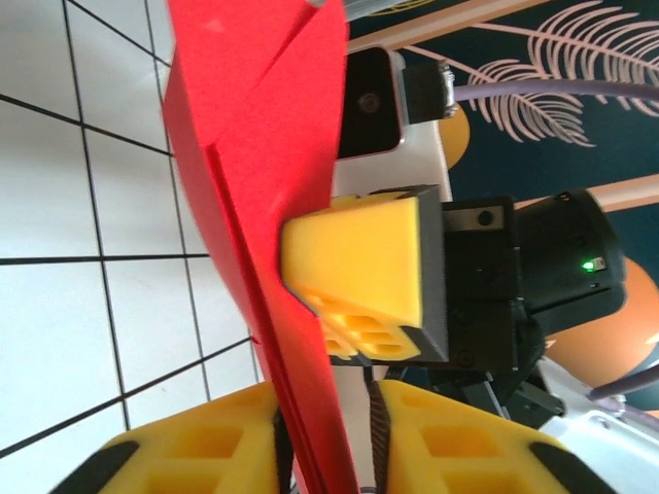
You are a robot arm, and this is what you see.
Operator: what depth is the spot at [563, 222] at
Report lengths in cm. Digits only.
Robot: 20.1
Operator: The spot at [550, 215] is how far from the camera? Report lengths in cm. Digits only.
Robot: 20.6
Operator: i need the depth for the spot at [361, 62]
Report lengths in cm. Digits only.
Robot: 16.2
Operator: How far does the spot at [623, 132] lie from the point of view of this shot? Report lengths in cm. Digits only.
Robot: 61.5
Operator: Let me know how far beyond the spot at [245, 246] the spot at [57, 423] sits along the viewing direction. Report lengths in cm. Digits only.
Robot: 15.9
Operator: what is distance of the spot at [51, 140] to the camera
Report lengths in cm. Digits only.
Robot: 27.0
